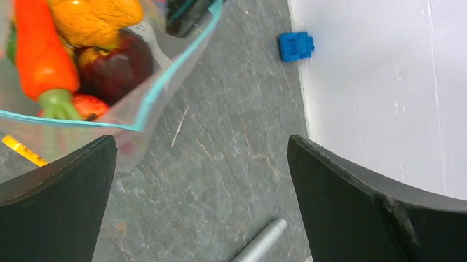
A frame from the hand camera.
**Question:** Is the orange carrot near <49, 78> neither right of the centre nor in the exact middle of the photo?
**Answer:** Yes.

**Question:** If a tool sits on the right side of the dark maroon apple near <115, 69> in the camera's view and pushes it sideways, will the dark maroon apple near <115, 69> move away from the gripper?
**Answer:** Yes.

